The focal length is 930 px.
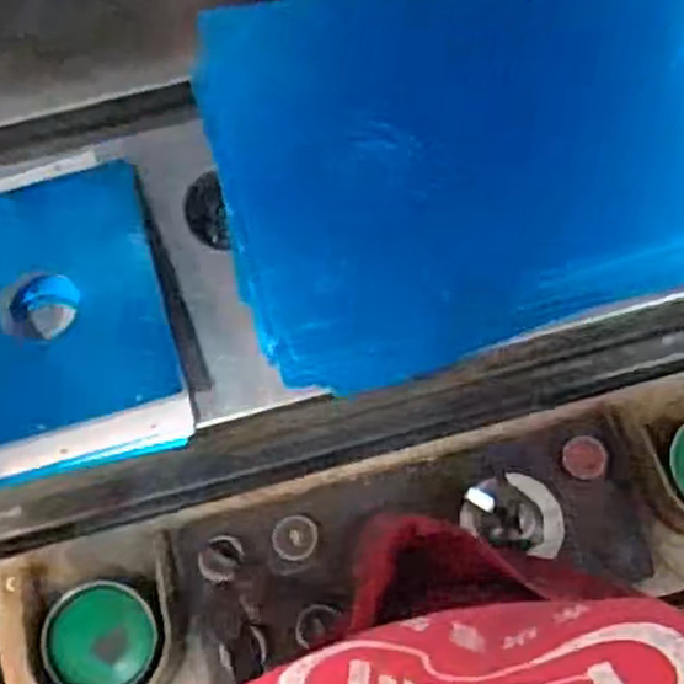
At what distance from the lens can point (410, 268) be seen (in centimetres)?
48.3

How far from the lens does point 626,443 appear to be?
61.1 cm

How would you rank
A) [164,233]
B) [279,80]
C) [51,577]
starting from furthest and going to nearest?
[51,577] > [164,233] > [279,80]

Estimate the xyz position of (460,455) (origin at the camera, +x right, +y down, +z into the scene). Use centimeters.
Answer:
(8.1, 7.8, 62.6)

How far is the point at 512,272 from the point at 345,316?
0.09 meters

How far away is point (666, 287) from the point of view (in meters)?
0.51

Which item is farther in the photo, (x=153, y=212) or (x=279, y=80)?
(x=153, y=212)

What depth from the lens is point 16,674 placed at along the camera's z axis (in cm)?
58.8

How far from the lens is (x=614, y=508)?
1.942ft

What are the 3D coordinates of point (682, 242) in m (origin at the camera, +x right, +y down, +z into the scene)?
(0.183, -0.052, 0.499)

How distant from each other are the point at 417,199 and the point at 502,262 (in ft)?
0.18

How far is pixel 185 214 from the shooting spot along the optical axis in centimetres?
51.8

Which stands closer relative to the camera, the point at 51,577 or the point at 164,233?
the point at 164,233

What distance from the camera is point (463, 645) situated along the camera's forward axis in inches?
13.71

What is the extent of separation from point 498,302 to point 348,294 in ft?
0.27

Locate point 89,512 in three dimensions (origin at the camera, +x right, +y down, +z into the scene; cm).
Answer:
(-19.9, 13.6, 74.0)

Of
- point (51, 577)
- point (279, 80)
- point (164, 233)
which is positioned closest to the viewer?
point (279, 80)

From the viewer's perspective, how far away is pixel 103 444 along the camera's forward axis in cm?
48.8

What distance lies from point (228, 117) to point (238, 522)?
0.890 feet

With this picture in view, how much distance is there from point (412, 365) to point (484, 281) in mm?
59

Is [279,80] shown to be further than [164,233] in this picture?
No

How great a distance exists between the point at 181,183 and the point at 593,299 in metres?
0.23

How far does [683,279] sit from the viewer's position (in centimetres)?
50.7
